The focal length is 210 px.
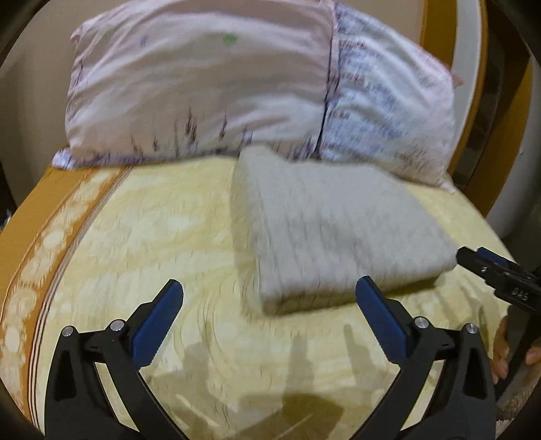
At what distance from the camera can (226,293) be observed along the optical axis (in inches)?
6.47

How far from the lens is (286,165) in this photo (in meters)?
0.255

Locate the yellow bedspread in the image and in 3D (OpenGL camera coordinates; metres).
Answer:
(152, 237), at (-0.124, -0.017, -0.199)

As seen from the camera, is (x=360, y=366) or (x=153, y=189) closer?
(x=360, y=366)

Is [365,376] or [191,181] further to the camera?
[191,181]

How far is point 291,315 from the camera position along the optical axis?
155mm

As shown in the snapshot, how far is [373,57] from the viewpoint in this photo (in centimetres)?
27.6

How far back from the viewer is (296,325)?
5.85 inches

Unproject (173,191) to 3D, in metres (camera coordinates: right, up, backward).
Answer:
(-0.132, 0.042, -0.266)

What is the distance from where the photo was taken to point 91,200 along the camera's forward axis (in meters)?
0.232

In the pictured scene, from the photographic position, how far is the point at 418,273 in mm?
163

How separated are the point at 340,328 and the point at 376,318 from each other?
3.26 inches

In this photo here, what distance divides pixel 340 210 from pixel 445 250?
0.456 feet

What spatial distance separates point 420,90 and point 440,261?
371 mm

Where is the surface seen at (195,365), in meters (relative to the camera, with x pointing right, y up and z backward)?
(-0.051, -0.099, -0.114)

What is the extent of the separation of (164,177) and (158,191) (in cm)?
3.8

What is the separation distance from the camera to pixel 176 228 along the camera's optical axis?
0.213 m

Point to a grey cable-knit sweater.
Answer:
[335, 230]

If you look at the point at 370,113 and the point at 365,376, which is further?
the point at 370,113
